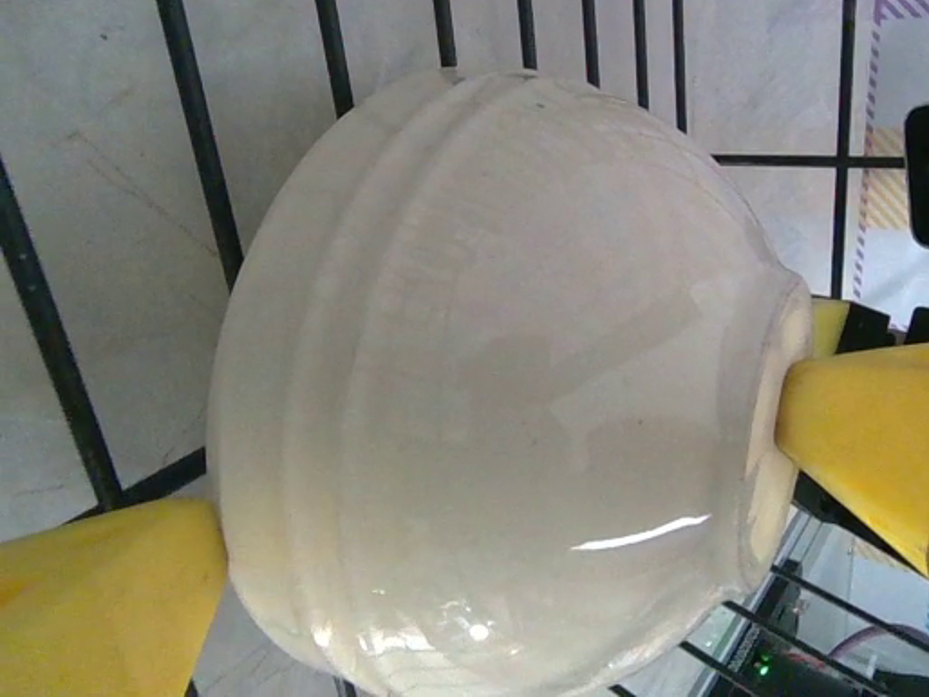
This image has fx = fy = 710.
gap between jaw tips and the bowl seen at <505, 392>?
2.3 centimetres
